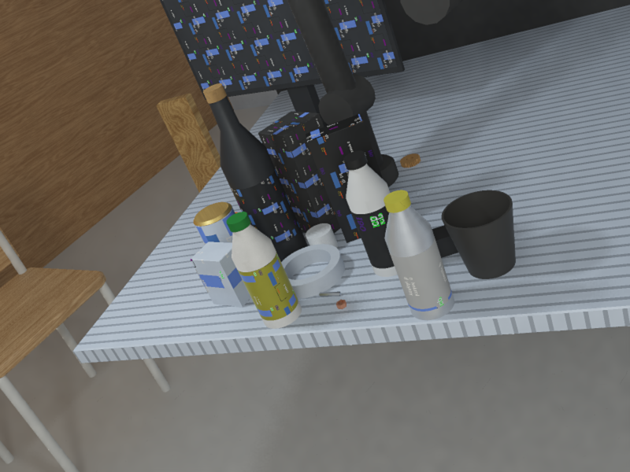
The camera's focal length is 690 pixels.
Query: Is point <317, 226> less than 90 cm from the camera? (Y/N)
Result: N
Query: what depth is the bottle @ <262, 273> at
Answer in cm. Number only.
Result: 93.1
Query: the depth at the cylinder @ <321, 235>? Answer in cm. Number only.
Result: 108.4
Query: What is the depth value of point <201, 278>? Answer in cm. Number only.
Result: 106.8
Query: Which is nearer to the camera, would you say: point <271, 80> or the box @ <220, 274>?
Result: box @ <220, 274>
Query: Give me the range from the camera to point <40, 287>. Answer in cm. Number only.
Result: 207.0
